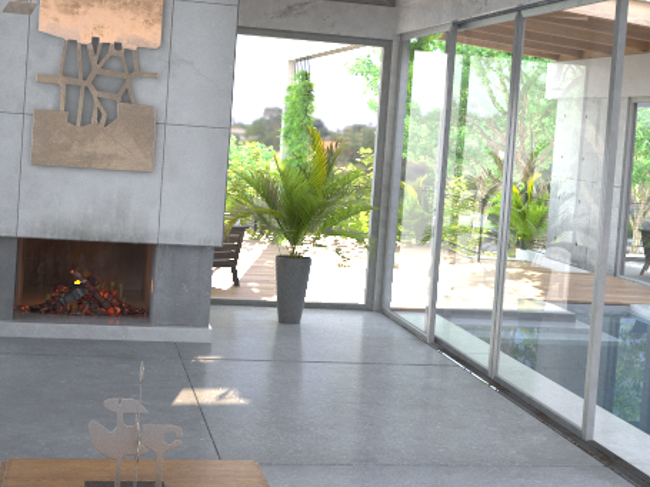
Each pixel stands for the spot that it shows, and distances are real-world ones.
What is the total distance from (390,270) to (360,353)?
2253mm

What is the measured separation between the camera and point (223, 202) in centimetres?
1010

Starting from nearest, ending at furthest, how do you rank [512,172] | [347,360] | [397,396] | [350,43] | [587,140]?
1. [587,140]
2. [397,396]
3. [512,172]
4. [347,360]
5. [350,43]

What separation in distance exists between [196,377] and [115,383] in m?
0.61

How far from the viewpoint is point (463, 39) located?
1055cm

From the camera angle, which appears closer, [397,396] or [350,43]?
[397,396]

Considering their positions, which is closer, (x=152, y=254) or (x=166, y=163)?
(x=166, y=163)

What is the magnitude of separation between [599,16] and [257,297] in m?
5.61

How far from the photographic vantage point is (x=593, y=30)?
779cm

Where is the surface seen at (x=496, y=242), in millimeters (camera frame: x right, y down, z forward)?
(1287, -11, 9452)

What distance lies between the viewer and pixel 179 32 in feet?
32.5

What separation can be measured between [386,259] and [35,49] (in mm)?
4255

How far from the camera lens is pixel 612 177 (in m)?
7.47

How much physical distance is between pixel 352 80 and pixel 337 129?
1.63 ft

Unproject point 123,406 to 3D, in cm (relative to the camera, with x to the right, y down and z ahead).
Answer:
(-74, 60, 477)

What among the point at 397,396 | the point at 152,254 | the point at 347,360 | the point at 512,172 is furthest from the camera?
the point at 152,254

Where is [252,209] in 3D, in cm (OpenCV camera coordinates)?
(-64, -31, 1132)

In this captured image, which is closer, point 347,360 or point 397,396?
point 397,396

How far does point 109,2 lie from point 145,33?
1.16 ft

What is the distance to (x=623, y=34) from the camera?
7.39 m

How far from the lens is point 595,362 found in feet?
24.8

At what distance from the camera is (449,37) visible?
10.6 m

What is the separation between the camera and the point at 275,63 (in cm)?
1222
